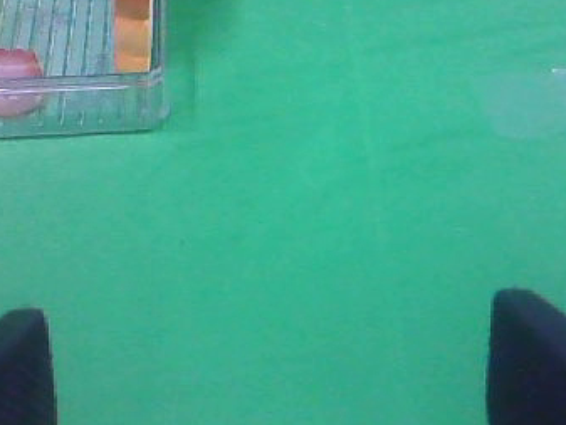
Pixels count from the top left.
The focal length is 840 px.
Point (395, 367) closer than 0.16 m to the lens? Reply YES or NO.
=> NO
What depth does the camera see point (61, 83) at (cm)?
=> Close to 43.1 cm.
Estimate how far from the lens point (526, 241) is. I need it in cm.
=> 42.1 cm, roughly.
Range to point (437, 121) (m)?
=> Roughly 0.465 m from the viewpoint.
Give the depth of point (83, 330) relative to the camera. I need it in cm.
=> Somewhere near 38.7 cm.
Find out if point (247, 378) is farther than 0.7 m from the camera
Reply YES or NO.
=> NO
